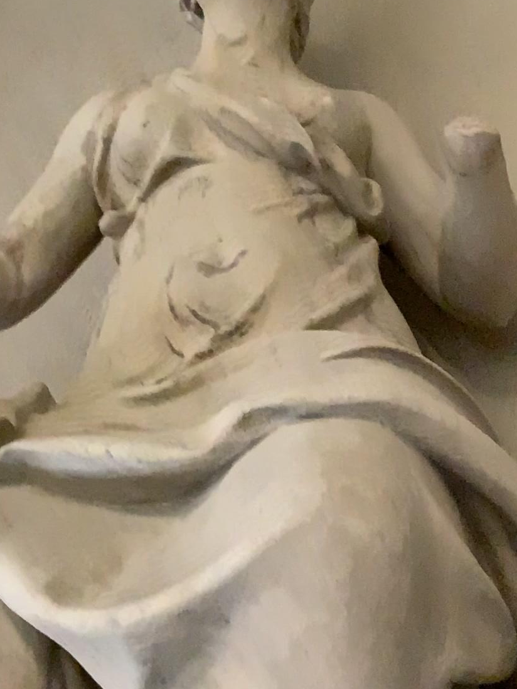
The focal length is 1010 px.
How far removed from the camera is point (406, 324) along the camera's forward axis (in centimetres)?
248

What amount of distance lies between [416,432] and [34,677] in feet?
1.80

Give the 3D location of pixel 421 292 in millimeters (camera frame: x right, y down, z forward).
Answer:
(386, -125, 2410)

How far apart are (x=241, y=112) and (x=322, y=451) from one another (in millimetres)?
1175

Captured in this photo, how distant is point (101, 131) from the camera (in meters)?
2.34

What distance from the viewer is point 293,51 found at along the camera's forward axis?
122 inches

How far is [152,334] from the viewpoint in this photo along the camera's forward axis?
189cm

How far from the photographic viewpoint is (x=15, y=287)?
86.7 inches

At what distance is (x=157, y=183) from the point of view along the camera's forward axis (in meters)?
2.15

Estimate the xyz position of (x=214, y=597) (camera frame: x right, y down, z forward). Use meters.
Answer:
(-0.05, 0.26, 1.04)

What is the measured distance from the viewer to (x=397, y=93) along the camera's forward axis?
2.95m

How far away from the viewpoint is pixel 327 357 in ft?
4.91

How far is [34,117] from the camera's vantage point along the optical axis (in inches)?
124

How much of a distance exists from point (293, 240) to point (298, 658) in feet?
3.53

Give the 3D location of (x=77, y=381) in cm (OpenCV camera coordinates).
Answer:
(-34, 7, 189)
